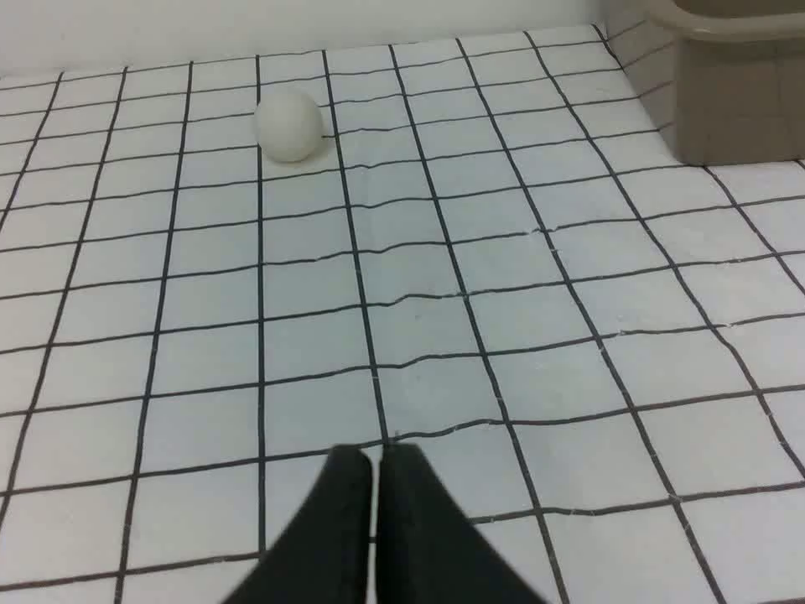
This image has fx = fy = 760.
Q1. How far should the jaws open to grab the ball near x=289, y=125?
A1. Approx. 4 centimeters

Q2. Could you work out the distance between the box near x=766, y=110 and the ball near x=289, y=125?
A2. Approx. 24 centimeters

Q3. Find the depth of the ball near x=289, y=125.
A3. Approx. 42 centimeters

